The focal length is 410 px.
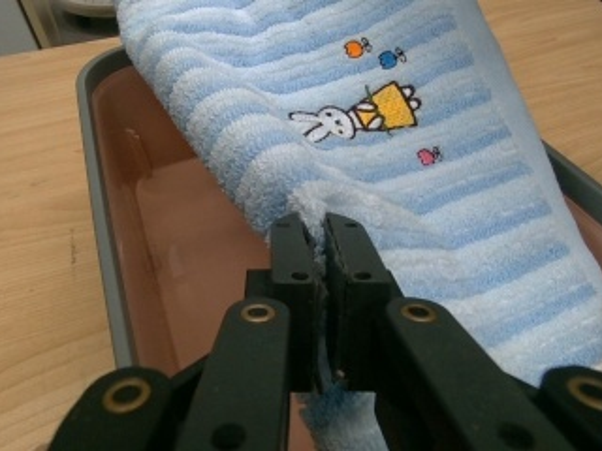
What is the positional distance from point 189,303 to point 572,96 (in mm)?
386

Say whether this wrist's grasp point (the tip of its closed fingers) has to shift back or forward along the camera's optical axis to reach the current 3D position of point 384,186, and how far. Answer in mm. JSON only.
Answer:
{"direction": "forward", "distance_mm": 55}

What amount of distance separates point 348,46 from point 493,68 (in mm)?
63

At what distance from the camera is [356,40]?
191 millimetres

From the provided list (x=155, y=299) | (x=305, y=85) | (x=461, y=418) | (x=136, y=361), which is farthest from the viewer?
(x=155, y=299)

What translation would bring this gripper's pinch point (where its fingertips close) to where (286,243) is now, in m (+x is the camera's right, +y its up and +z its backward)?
(-0.004, 0.003, 0.022)

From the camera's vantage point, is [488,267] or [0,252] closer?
[488,267]

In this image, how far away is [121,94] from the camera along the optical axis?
24.1 centimetres

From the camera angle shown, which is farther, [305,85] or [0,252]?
[0,252]

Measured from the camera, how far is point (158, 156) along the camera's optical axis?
285 millimetres

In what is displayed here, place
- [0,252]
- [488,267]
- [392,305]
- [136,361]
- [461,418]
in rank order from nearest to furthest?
[461,418] < [392,305] < [136,361] < [488,267] < [0,252]

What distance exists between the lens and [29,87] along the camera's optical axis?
0.36 meters

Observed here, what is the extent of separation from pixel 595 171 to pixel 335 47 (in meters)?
0.25

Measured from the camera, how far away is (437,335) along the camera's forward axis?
0.07 m

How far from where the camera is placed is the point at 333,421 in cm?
9.2

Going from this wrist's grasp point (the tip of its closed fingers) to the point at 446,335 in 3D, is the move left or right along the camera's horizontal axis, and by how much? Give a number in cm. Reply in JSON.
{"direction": "right", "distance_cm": 2.2}

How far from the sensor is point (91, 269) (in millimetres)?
236

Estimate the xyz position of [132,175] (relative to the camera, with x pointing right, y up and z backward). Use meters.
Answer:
(-0.115, 0.034, -0.271)

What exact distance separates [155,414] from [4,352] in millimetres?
204

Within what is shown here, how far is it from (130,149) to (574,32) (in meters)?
0.50

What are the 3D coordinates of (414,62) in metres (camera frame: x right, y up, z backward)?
(0.050, 0.072, -0.184)

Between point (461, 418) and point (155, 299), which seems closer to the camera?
point (461, 418)

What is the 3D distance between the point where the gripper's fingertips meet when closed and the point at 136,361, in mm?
61

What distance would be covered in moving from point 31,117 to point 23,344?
21.5 centimetres

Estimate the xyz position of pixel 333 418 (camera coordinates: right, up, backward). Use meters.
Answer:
(0.007, -0.043, -0.092)

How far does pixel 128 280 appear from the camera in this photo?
149 millimetres

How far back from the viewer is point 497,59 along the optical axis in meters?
0.18
